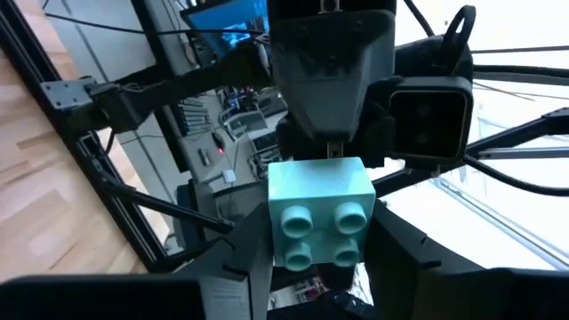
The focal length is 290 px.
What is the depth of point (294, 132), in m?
0.178
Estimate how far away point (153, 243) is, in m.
0.679
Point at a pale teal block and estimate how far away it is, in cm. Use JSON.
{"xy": [320, 212], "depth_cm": 8.2}
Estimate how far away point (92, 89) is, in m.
0.639
